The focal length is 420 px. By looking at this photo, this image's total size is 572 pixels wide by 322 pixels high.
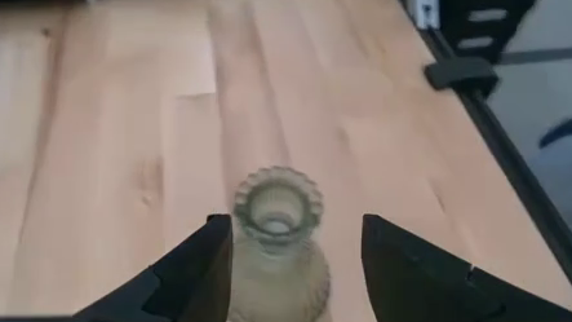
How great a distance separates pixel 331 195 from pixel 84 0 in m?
0.327

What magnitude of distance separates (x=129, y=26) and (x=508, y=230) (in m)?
0.361

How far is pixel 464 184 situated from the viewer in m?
0.302

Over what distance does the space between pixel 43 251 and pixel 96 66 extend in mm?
175

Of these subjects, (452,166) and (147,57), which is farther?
(147,57)

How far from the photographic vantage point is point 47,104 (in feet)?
1.075

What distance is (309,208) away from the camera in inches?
7.02

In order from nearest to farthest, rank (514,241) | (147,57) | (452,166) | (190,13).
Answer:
(514,241) < (452,166) < (147,57) < (190,13)

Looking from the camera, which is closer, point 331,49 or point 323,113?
point 323,113

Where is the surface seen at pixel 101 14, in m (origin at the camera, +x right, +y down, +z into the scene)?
(-0.183, -0.144, 0.402)

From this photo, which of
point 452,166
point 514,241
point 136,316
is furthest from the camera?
point 452,166

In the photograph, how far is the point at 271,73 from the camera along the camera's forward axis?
0.362 metres

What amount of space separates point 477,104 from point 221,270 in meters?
0.322

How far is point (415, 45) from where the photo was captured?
1.296 ft

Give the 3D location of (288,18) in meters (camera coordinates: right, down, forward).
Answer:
(0.002, -0.139, 0.411)

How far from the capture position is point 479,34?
564 mm

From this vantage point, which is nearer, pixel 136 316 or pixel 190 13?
pixel 136 316

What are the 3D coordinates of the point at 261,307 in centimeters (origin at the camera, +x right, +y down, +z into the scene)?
(-1.4, 8.0, 22.7)

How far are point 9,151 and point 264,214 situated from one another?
23.2 centimetres

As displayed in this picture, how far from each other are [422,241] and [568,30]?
7.224 feet

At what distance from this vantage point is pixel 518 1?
535mm

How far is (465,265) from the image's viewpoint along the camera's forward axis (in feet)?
0.253

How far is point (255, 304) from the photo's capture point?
0.748 ft
